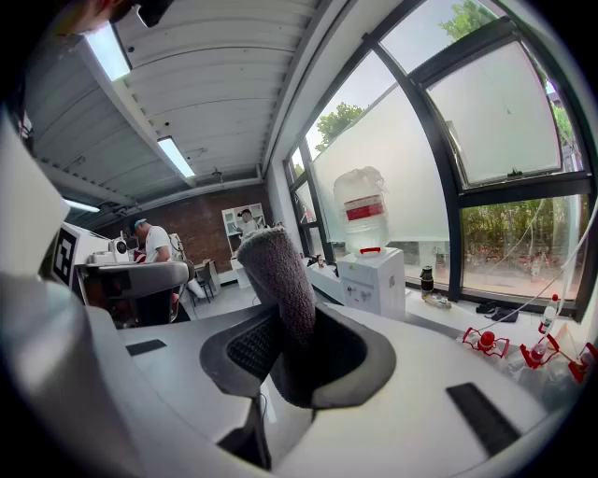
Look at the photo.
Does this frame include the dispenser? Yes or no?

yes

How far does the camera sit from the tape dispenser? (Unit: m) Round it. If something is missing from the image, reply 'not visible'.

not visible

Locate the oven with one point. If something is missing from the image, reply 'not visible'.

not visible

